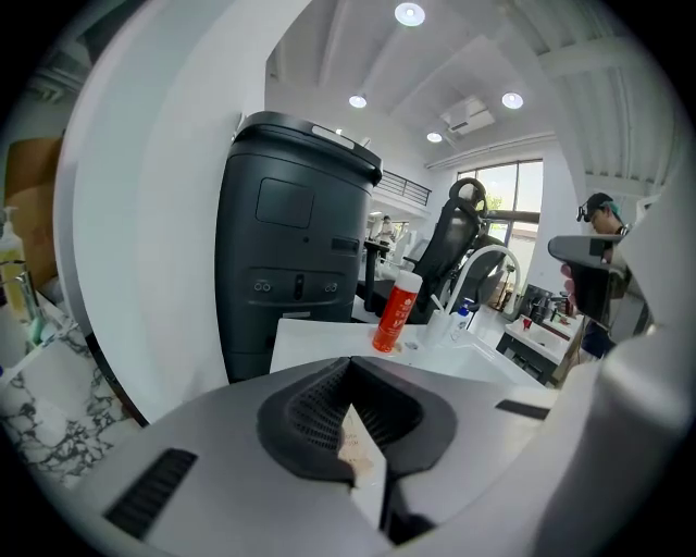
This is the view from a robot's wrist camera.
**Question:** Under 90 centimeters from the camera, pixel column 313, row 294? Answer yes or no.
**Answer:** yes

**Question:** Camera-to-pixel column 460, row 148 range, in cm? Tell me briefly.
**Answer:** Depth: 368.1 centimeters.

**Question:** How far apart are pixel column 460, row 148 and pixel column 334, row 212 in real space, point to point, in cm? Tell me briefly.
**Answer:** Just about 611.8 centimeters.

**Question:** Depth reading at pixel column 484, row 374, in cm? Answer in a sentence.
**Answer:** Pixel column 484, row 374 sits about 38.8 centimeters away.

**Question:** I want to know how far pixel column 310, row 299 is from the camera. I need it in cm. Answer in a sentence.
**Answer:** It's 55.3 centimeters away.

**Question:** What distance is pixel column 273, row 281 from the camera at, in cm? Tell me briefly.
**Answer:** Around 47.4 centimeters.

